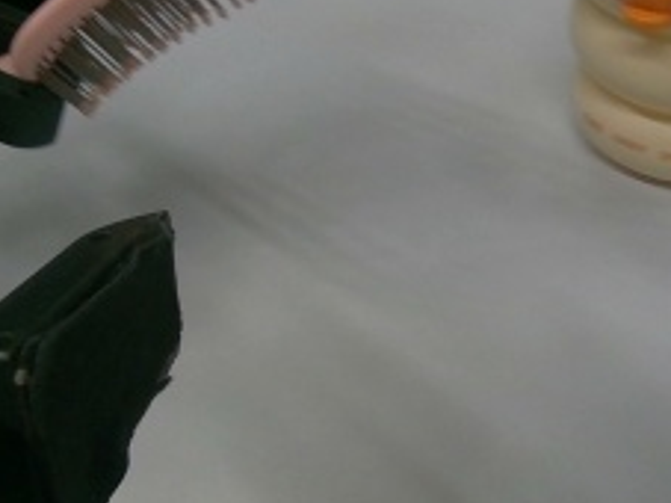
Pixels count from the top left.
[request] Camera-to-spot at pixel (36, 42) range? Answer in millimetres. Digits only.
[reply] 186
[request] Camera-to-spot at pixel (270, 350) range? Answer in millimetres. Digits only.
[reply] 242
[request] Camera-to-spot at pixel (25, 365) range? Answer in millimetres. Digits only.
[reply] 63
